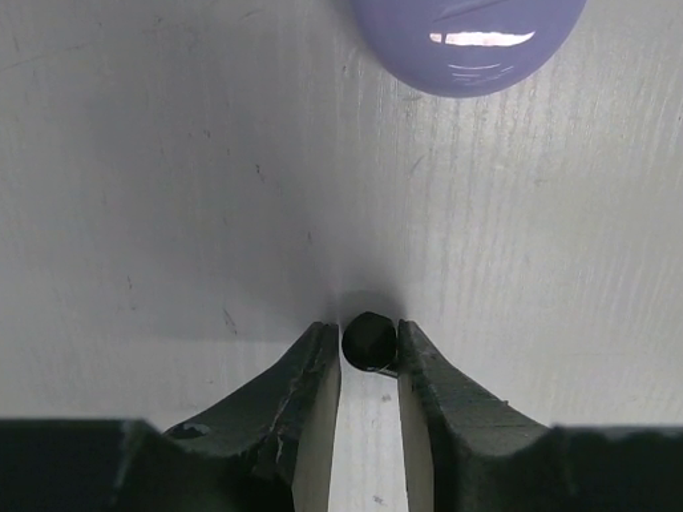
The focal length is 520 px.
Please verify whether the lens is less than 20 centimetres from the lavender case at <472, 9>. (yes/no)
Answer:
yes
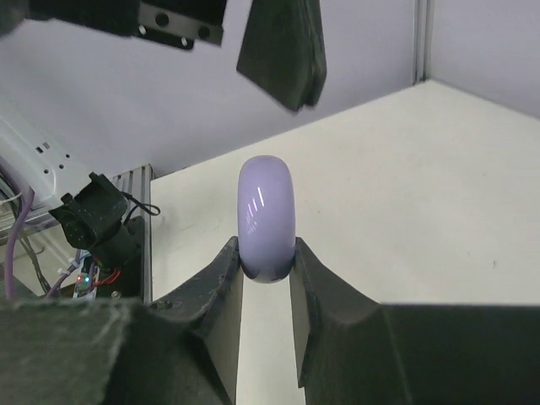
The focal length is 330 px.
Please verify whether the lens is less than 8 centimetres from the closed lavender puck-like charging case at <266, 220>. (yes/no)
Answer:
no
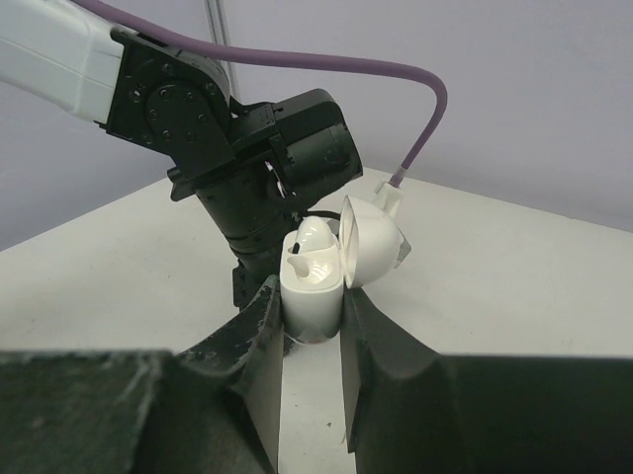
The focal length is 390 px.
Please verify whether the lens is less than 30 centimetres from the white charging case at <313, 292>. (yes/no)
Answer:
yes
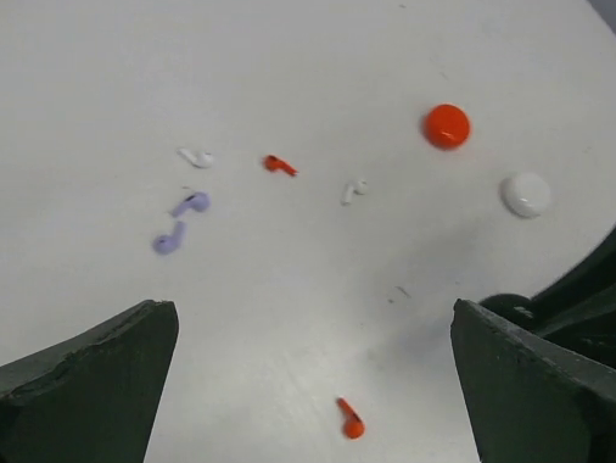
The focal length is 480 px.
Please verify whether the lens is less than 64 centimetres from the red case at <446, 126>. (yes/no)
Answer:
yes
